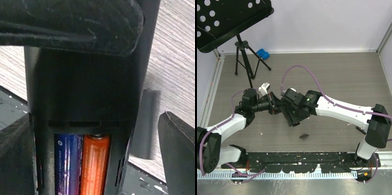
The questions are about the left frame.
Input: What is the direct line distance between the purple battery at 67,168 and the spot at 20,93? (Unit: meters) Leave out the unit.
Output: 0.212
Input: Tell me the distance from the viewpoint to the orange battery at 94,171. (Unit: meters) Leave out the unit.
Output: 0.109
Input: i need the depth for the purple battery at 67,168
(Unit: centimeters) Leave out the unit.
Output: 10.8
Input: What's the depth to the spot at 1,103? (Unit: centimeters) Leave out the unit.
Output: 31.5
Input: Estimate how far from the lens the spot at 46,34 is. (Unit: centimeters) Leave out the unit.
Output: 6.9
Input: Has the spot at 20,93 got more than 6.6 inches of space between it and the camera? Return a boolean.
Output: true
